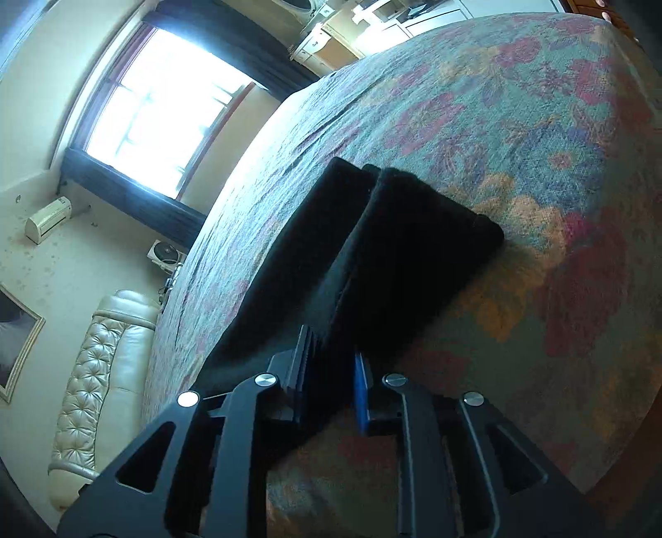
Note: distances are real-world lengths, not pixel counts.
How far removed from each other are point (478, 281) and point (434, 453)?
86mm

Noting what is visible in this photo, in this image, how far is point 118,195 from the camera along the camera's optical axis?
232.0 cm

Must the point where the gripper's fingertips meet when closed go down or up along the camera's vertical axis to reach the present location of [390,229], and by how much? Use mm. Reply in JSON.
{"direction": "up", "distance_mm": 53}

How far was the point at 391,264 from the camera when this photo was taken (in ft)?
0.368

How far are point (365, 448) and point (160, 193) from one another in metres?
3.529

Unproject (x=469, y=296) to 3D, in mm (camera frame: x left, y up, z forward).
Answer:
(-65, -13, 109)

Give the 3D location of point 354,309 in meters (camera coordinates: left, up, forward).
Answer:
(-0.009, -0.018, 0.112)

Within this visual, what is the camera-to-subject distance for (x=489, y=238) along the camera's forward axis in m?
0.104

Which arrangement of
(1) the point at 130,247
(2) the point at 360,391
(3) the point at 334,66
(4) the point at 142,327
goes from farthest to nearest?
(1) the point at 130,247
(3) the point at 334,66
(4) the point at 142,327
(2) the point at 360,391

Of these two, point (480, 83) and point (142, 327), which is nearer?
point (480, 83)

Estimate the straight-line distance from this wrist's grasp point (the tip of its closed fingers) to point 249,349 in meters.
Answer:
0.115

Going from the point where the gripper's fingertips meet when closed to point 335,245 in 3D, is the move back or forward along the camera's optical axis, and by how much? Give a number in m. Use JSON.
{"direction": "forward", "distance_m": 0.055}

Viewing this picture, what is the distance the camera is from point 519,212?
10.0cm

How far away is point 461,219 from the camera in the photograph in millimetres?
106

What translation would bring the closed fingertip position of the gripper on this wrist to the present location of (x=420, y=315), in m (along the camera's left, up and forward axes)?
(-0.042, 0.013, -0.007)

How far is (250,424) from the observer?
56 mm

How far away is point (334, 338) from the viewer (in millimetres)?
113

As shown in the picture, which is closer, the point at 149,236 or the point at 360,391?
the point at 360,391

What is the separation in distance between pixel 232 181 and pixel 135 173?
278.8 centimetres

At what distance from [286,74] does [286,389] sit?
3231mm

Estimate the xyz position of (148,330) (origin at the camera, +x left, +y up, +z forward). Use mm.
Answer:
(1432, -484, 1571)

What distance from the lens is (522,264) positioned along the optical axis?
3.63 inches

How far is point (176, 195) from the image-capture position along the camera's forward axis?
2.862m

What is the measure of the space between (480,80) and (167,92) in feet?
12.117

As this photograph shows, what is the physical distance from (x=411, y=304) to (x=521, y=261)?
2.28 inches

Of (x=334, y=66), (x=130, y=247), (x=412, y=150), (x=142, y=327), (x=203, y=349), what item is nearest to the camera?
(x=412, y=150)

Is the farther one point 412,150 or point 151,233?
point 151,233
